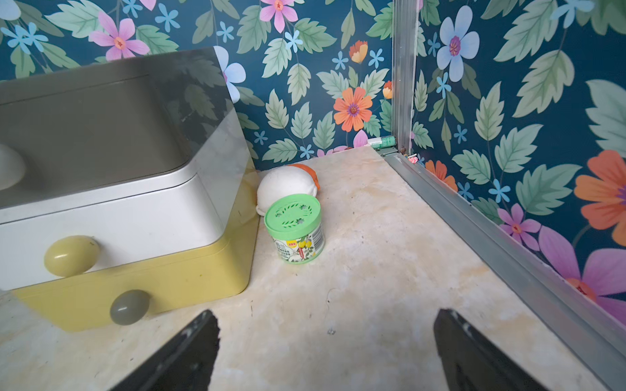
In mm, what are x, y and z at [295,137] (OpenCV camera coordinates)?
(-35, -118, 496)

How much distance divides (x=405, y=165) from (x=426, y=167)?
59mm

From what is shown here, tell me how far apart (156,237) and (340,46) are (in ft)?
1.366

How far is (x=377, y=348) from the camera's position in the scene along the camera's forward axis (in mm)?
196

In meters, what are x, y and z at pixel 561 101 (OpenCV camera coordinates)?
(0.258, -0.091, 0.223)

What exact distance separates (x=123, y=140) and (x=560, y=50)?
0.395 meters

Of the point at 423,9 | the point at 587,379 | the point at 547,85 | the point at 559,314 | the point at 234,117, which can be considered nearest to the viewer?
the point at 587,379

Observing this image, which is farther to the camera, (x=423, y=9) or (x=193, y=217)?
(x=423, y=9)

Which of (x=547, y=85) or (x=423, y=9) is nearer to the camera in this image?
(x=547, y=85)

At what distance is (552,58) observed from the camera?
22.3cm

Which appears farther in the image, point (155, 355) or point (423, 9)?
point (423, 9)

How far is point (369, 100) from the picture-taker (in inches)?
19.01

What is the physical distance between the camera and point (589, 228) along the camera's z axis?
225 mm

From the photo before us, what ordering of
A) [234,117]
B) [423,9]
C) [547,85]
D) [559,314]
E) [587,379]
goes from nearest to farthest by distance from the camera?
[587,379], [559,314], [547,85], [234,117], [423,9]

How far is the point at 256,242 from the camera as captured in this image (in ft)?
1.058

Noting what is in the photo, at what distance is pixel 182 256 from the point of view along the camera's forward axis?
0.210 m

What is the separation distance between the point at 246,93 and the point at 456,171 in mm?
409

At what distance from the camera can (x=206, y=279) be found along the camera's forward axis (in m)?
0.231

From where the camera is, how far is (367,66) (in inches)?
17.65

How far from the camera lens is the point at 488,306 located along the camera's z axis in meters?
0.205

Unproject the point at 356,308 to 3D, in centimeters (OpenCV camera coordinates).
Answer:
(4.4, 10.5, 22.6)

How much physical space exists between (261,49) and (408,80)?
0.290 meters

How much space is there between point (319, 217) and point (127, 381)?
20.9cm
